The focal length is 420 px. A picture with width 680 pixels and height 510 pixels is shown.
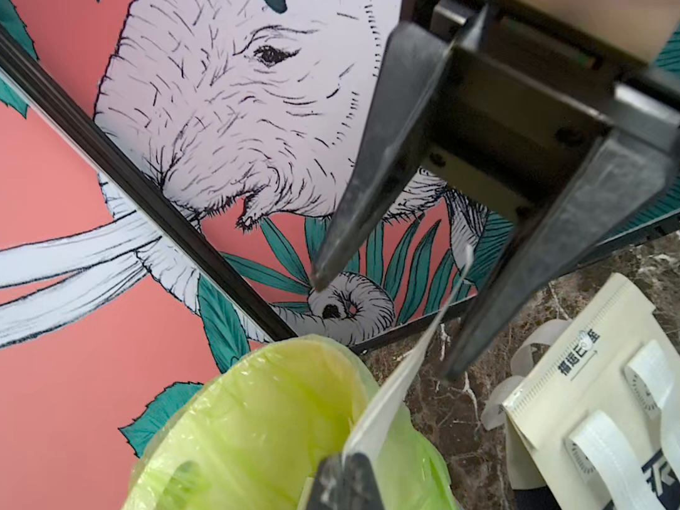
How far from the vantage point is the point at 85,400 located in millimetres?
538

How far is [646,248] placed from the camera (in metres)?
0.578

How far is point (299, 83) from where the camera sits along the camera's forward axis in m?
0.579

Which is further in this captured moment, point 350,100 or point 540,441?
point 350,100

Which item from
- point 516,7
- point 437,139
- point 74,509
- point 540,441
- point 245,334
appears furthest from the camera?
point 245,334

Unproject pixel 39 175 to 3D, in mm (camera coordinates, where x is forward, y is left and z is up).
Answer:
(593, 428, 107)

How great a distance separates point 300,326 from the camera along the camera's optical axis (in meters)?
0.877

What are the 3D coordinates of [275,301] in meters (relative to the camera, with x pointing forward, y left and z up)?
(0.842, 0.128, -0.085)

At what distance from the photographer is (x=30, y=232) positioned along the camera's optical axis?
55.7cm

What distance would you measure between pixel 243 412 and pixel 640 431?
328 millimetres

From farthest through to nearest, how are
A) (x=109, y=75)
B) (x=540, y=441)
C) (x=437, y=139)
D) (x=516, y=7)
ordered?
(x=109, y=75)
(x=540, y=441)
(x=437, y=139)
(x=516, y=7)

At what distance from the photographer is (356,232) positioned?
130mm

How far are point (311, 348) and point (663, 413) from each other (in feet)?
0.812

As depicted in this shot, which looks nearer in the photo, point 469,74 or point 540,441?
point 469,74

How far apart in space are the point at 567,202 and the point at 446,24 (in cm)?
6.6

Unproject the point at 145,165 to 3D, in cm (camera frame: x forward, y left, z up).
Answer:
(69.4, 32.3, 14.0)

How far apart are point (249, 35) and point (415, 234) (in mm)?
378

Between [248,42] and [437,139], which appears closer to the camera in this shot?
[437,139]

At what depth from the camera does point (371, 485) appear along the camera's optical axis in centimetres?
8.3

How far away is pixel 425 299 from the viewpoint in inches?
31.25

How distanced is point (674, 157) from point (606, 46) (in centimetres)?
3.7

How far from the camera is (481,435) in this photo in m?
0.552

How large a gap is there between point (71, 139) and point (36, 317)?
10.71 inches
